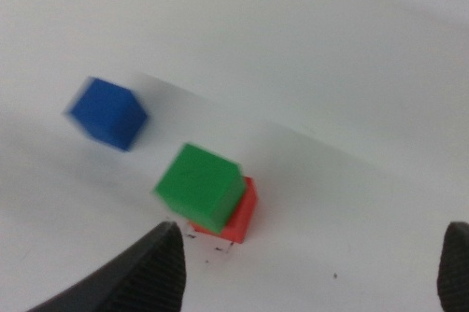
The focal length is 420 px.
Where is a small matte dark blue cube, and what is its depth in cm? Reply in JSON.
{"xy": [108, 112], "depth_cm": 42.3}
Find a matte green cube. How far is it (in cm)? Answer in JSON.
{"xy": [200, 189], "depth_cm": 33.3}
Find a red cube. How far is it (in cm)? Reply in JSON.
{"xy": [234, 233], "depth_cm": 38.9}
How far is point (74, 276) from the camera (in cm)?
40.5
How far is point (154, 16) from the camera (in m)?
0.552
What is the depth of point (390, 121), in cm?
47.9
